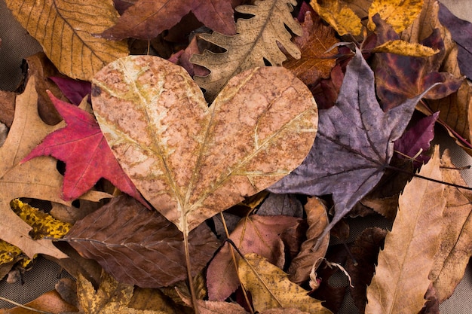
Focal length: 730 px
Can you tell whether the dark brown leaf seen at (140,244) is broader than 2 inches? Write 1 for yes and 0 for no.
0
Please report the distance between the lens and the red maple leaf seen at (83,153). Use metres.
about 0.361 metres
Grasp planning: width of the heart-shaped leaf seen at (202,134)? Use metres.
about 0.104 metres
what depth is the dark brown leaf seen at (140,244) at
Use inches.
about 14.2 inches
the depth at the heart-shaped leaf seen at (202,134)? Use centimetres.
about 35.4 centimetres
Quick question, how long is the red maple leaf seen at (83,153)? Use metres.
about 0.076 metres
